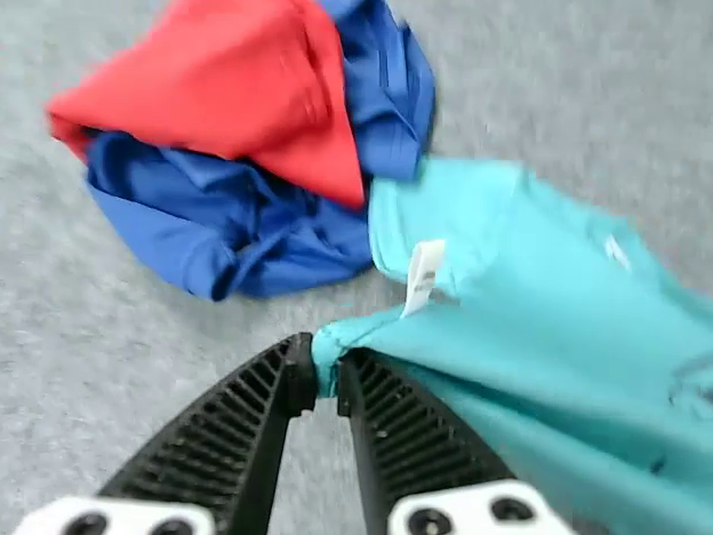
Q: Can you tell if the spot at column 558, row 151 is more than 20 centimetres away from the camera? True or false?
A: True.
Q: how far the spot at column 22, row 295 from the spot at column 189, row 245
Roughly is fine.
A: Approx. 15 centimetres.
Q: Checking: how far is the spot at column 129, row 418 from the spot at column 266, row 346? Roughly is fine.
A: Approx. 9 centimetres.
